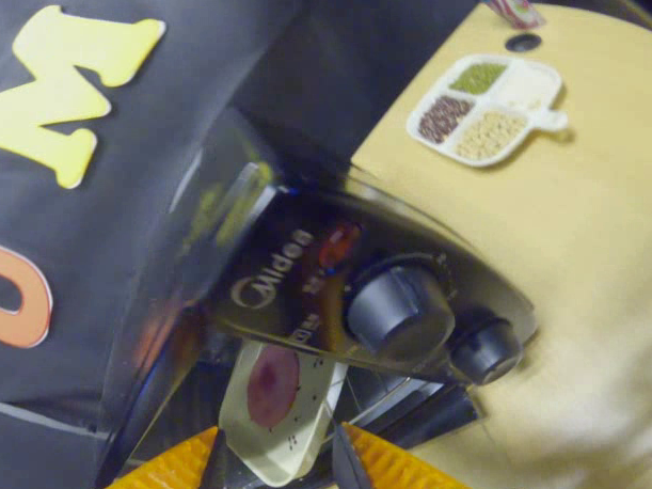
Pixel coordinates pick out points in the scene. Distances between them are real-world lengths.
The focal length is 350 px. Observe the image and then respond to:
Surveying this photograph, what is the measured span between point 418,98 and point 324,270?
0.41 m

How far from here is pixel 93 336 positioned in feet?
1.67

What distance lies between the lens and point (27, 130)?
14.71 inches

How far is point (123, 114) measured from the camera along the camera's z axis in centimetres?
45.6

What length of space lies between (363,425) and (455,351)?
0.376 feet

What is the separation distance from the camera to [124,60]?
1.395ft

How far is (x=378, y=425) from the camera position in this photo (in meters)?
0.20

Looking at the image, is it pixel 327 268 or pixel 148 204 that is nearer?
pixel 327 268

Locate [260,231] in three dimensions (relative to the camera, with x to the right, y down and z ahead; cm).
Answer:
(-1.5, -0.4, 8.1)

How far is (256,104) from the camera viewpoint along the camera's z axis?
459 millimetres

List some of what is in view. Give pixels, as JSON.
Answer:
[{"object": "white rectangular plate", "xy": [283, 420]}]

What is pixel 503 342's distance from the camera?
0.13 meters

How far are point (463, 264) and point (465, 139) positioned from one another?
9.35 inches

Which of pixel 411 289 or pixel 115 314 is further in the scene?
pixel 115 314

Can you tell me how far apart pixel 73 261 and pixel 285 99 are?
1.465 ft

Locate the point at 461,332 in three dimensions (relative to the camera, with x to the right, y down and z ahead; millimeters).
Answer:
(60, 40, 136)

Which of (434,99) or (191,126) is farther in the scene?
(191,126)

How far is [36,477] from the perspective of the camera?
0.37 metres
